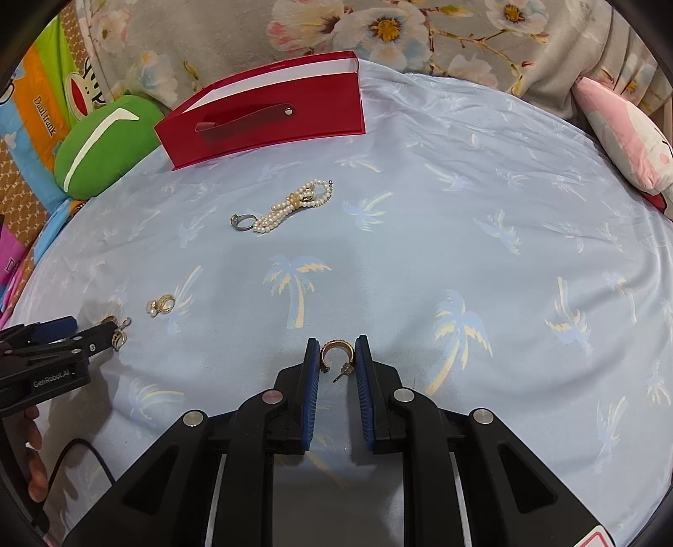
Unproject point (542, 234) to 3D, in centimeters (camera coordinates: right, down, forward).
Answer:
(16.7, -4.0, 16.3)

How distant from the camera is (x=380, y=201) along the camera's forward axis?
203 millimetres

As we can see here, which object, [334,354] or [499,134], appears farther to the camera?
[499,134]

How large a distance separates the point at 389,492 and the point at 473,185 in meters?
0.245

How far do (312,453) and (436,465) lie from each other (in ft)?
0.214

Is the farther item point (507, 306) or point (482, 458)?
point (507, 306)

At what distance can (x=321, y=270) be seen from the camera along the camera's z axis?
162 millimetres

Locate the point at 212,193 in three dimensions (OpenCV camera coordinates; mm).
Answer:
(-141, -100, 255)

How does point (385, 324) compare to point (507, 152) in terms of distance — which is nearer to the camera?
point (385, 324)

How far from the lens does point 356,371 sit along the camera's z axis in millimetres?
111

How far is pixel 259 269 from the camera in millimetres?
170

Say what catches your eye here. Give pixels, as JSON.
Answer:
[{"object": "pink plush", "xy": [622, 139]}]

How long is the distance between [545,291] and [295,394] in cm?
16.0

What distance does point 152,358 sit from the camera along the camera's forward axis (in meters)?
0.133

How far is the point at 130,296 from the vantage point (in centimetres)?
17.1

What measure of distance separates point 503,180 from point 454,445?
0.259 meters

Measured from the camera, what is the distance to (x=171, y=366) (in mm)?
128

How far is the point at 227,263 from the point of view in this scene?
17.8 cm
